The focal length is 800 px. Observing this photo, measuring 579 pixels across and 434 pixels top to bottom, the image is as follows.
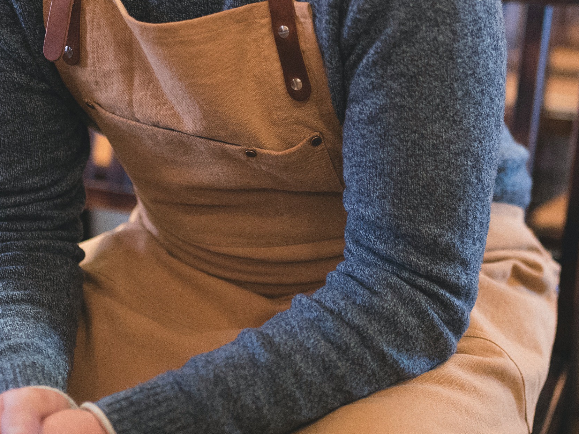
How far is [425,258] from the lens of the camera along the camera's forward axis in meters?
0.48

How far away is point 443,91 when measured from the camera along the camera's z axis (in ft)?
1.53

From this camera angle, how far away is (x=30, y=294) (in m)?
0.61

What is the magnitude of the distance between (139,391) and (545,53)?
58 centimetres

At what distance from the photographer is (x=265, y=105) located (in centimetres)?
55

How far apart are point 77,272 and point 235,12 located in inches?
10.1

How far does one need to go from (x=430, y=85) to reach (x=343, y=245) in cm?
19

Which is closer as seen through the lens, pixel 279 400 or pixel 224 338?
pixel 279 400

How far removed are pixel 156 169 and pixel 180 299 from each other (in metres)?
0.10

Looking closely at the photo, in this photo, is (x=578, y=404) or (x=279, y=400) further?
(x=578, y=404)

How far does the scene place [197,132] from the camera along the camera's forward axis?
1.89 ft

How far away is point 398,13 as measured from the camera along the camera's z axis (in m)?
0.47

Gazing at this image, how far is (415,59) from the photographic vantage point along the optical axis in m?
0.47

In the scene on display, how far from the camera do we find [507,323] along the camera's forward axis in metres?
0.60

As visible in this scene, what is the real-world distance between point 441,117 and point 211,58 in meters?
0.17

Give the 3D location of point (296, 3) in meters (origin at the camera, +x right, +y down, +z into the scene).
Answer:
(0.00, -0.14, 0.52)

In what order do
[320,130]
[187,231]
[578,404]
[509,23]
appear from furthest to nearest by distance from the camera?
[509,23]
[578,404]
[187,231]
[320,130]

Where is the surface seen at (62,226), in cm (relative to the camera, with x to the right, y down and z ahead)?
(-18, 1, 67)

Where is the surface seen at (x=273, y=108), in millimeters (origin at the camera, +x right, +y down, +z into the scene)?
(-10, -74, 551)

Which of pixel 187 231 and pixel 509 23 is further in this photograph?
pixel 509 23

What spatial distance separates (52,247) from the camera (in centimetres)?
65

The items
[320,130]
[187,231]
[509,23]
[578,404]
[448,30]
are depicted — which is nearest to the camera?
[448,30]

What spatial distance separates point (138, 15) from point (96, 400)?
0.90 feet
